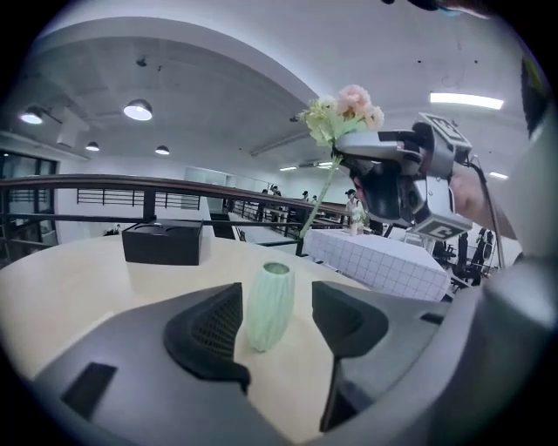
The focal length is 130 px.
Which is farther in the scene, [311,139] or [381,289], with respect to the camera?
[311,139]

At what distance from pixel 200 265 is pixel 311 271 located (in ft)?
1.086

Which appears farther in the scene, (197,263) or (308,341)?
(197,263)

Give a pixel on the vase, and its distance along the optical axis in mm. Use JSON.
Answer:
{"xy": [270, 305], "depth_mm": 115}

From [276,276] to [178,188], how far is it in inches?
29.24

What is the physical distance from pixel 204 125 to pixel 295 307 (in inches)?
189.68

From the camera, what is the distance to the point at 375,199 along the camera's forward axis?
0.464ft

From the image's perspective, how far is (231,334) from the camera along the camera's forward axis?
0.236 feet

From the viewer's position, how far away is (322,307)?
3.13 inches

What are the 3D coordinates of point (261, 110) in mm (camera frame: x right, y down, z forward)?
(-416, -2706, 2616)

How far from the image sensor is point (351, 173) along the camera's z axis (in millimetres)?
163

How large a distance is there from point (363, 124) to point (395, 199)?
115 mm

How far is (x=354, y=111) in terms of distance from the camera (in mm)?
137

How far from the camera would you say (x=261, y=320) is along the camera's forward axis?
11.5 centimetres

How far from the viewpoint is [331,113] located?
145mm

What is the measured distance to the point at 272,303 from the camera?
115mm

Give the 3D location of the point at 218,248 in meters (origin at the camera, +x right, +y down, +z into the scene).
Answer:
(-0.217, 0.098, 0.440)

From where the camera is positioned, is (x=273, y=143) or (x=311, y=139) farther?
(x=273, y=143)
